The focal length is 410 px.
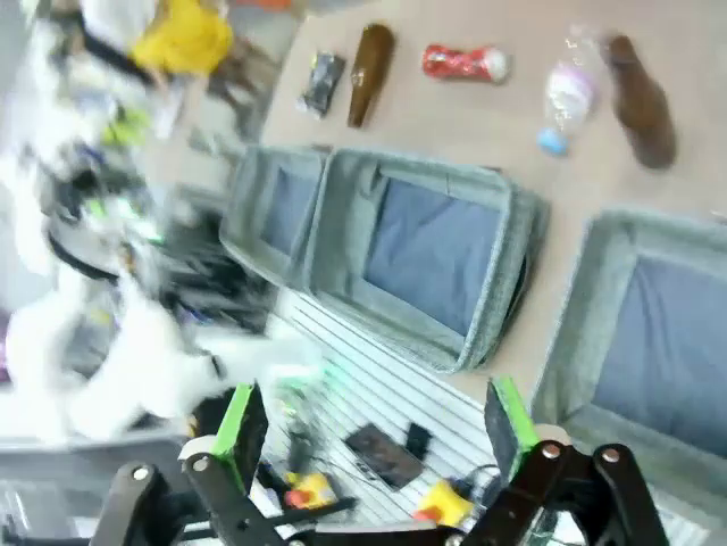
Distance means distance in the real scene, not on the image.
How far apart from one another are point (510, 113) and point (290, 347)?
706 mm

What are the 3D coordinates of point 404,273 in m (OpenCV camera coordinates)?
(0.057, -0.010, 0.576)

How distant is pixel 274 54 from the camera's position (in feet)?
7.090

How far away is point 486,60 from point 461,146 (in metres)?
0.124

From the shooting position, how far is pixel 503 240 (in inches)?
15.09

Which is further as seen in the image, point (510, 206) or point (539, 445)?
point (510, 206)

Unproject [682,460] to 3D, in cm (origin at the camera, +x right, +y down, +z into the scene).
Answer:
(30.4, 17.1, 28.3)

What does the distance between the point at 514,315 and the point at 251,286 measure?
82.82 inches

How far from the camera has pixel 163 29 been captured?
1.615 m

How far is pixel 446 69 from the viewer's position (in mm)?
515

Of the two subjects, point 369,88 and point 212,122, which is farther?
point 212,122

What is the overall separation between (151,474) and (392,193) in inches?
22.17

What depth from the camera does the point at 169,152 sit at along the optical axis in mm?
1990

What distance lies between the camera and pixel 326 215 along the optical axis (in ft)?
1.971

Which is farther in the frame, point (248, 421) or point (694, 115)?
point (694, 115)

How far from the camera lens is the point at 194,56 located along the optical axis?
175.9 centimetres

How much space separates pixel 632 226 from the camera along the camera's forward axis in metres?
0.338

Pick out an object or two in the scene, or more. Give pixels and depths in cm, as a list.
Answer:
- silver can (320, 83): 74.6 cm
